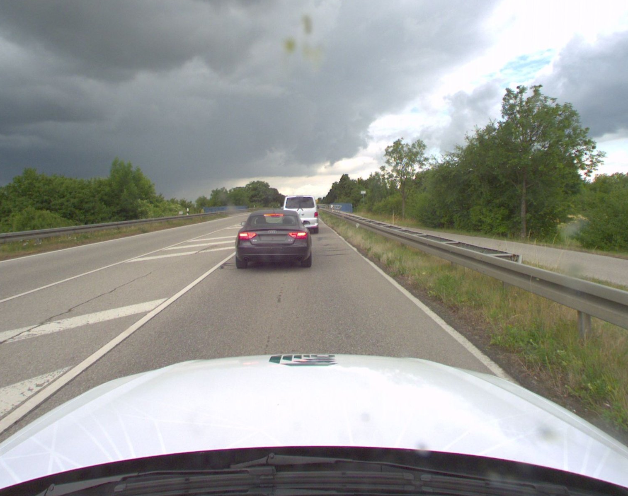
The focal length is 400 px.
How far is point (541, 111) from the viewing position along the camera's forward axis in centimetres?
1403

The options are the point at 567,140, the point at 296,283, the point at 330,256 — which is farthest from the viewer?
the point at 567,140

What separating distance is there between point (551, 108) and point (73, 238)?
19703 mm

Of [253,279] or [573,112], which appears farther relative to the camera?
[573,112]

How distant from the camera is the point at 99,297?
6.82 m

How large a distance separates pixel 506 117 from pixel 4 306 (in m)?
16.8

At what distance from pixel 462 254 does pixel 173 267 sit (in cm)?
679

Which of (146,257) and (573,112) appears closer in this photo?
(146,257)

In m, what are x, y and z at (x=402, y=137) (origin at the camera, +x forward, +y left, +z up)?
(31.66, -6.96, 8.74)

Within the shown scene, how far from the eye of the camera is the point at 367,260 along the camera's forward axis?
11.0m

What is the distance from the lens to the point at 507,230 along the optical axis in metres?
17.5

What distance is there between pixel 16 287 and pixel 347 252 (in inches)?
336

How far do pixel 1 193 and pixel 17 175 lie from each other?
1768 millimetres

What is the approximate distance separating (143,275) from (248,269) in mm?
2342

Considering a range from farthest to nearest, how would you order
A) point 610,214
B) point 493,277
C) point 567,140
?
point 567,140
point 610,214
point 493,277

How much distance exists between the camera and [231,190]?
256ft

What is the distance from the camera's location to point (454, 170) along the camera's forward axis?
1964cm

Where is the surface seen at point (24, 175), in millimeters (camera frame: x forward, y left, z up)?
(27098, 20524, 5024)

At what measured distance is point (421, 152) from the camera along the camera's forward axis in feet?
98.0

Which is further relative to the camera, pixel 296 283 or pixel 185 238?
pixel 185 238

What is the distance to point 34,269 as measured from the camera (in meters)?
9.93

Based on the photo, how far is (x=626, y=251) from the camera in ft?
39.0

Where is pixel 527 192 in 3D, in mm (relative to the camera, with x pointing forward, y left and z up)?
(16329, -8475, 2220)
